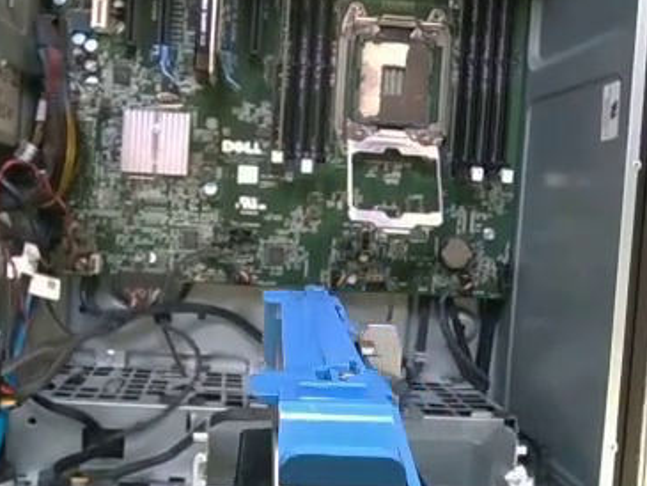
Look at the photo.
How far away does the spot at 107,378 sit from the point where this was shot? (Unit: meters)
0.452
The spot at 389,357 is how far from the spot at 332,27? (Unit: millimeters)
226
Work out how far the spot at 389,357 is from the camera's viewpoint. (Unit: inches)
16.3
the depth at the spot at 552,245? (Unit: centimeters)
45.4
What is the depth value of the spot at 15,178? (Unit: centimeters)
39.8
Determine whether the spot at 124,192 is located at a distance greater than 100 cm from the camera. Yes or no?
no
